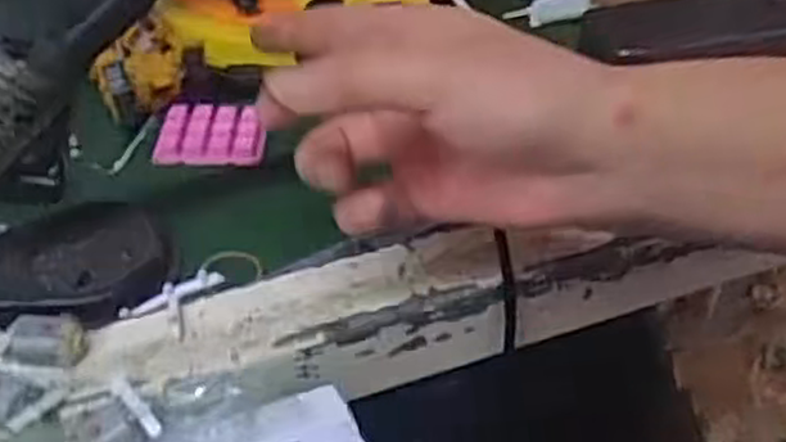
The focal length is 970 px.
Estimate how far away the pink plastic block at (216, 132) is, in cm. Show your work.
Opposite edges: (156, 135), (266, 135)
Physical size ≈ 6.1 cm
Size in pixels = 266 - 156 = 110 px
Distance = focal length * physical size / size in pixels = 970 * 6.1 / 110 = 53.8 cm
